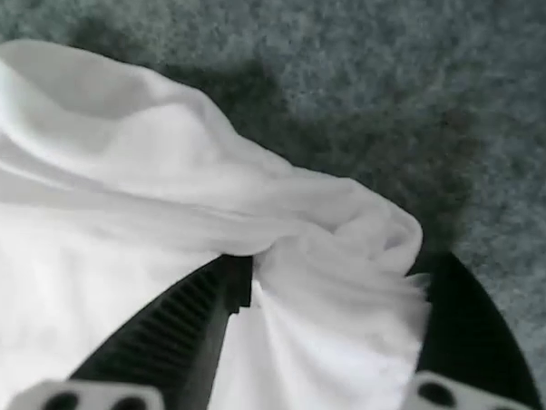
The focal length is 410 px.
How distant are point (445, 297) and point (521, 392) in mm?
29

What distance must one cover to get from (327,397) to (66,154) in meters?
0.109

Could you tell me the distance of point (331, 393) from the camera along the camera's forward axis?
0.130m

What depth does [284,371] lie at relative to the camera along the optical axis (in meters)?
0.131

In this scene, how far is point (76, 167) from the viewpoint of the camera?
0.123m

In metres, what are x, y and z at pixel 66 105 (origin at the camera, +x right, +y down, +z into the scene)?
(-0.059, -0.029, 0.119)

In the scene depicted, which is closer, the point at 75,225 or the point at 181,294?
the point at 181,294

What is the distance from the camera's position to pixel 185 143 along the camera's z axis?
11.8 cm

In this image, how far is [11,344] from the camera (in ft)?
0.492

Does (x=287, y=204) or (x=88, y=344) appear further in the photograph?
(x=88, y=344)

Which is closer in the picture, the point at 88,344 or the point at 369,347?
the point at 369,347

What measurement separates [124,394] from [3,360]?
11.1 centimetres

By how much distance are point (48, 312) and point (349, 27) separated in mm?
133

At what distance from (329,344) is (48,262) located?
0.309 feet

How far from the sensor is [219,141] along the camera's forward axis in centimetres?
11.6

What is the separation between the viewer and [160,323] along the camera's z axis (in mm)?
94

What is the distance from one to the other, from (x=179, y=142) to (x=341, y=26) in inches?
2.10

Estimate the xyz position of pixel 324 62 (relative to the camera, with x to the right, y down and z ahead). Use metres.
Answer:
(0.013, -0.035, 0.101)

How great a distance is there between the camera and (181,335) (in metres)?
0.093

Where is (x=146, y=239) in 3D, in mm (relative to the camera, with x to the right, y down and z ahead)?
(-39, 11, 128)

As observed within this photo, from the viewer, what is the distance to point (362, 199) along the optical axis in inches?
4.42
